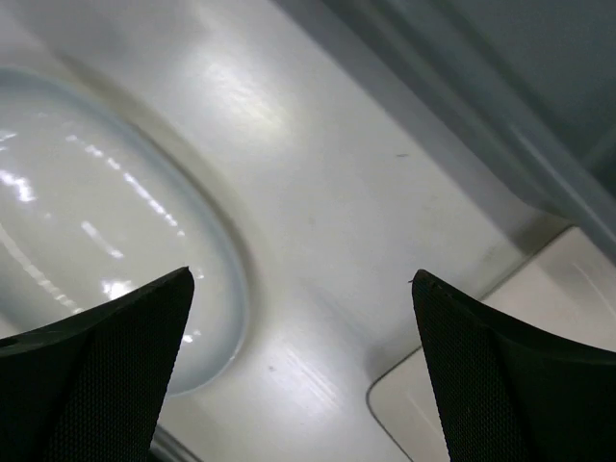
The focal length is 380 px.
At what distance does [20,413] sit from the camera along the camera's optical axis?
0.208 feet

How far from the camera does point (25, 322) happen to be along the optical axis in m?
0.348

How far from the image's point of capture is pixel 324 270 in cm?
33.7

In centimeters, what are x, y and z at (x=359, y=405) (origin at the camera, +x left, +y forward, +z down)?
(-4.1, 35.6, 16.8)

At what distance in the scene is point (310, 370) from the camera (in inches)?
13.83

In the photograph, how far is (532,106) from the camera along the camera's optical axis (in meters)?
0.303

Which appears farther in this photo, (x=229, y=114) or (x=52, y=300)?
(x=52, y=300)

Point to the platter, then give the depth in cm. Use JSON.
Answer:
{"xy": [87, 241], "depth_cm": 33.7}

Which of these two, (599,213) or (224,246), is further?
(224,246)

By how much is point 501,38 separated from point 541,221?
0.157 m

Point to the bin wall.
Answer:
(481, 87)

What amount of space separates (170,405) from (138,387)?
0.979 ft

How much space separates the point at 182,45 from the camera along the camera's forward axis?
311 mm

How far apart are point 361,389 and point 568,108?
0.984ft

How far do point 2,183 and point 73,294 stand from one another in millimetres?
115

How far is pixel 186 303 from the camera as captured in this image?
143 millimetres

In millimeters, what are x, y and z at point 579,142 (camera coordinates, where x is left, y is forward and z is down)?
(-213, 302, -69)

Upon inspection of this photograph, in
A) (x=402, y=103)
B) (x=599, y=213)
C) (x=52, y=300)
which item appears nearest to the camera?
(x=599, y=213)

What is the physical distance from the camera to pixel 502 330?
0.086 meters
